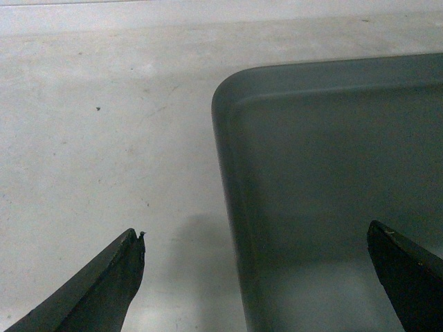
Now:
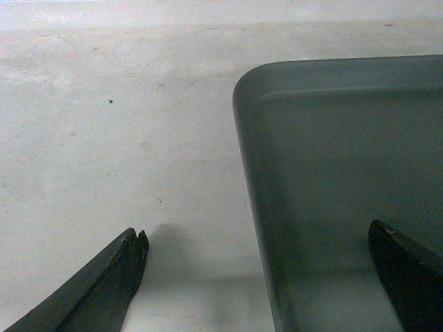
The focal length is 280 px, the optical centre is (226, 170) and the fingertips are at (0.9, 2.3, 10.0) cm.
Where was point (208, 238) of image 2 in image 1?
[193, 237]
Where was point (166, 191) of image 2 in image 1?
[153, 195]
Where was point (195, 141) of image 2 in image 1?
[179, 146]
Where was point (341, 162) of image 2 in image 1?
[319, 162]
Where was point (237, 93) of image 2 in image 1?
[215, 101]
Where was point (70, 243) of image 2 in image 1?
[68, 246]
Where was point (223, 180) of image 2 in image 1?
[206, 183]
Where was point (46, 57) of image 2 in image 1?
[32, 63]
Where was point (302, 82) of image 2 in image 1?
[279, 86]
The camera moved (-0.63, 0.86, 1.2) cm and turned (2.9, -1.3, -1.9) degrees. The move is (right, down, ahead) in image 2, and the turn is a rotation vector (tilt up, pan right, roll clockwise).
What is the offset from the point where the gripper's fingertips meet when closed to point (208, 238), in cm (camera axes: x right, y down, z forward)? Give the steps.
In image 1: (193, 237)
Lens distortion: small
Corrected for the turn = (193, 237) rotated by (-2.9, 1.3, 1.9) degrees = (197, 251)
Parallax in y = 251 − 238 = 13 px
Pixels from centre = 251 − 170 = 81 px
Depth = (focal length × move down − pixels from centre × move ahead) / parallax = (280 × 0.86 − 81 × 1.2) / 13 = (240.8 − 97.2) / 13 = 143.6 / 13 = 11.0 cm
Right of the camera = (x − centre x) × depth / focal length = (208 − 226) × 11.0 / 280 = -0.7 cm
Down from the camera = (y − centre y) × depth / focal length = (238 − 170) × 11.0 / 280 = 2.7 cm
From the fingertips = (right, down, depth) − fingertips = (-0.7, 2.7, 11.0) − (0.9, 2.3, 10.0) = (-1.6, 0.4, 1.0) cm
Between the fingers? maybe
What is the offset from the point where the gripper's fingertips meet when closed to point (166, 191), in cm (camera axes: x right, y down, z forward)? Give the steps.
In image 1: (153, 195)
Lens distortion: small
Corrected for the turn = (153, 195) rotated by (-2.9, 1.3, 1.9) degrees = (158, 207)
Parallax in y = 207 − 191 = 16 px
Pixels from centre = 207 − 170 = 37 px
Depth = (focal length × move down − pixels from centre × move ahead) / parallax = (280 × 0.86 − 37 × 1.2) / 16 = (240.8 − 44.4) / 16 = 196.4 / 16 = 12.3 cm
Right of the camera = (x − centre x) × depth / focal length = (166 − 226) × 12.3 / 280 = -2.6 cm
Down from the camera = (y − centre y) × depth / focal length = (191 − 170) × 12.3 / 280 = 0.9 cm
From the fingertips = (right, down, depth) − fingertips = (-2.6, 0.9, 12.3) − (0.9, 2.3, 10.0) = (-3.5, -1.4, 2.3) cm
Between the fingers? no
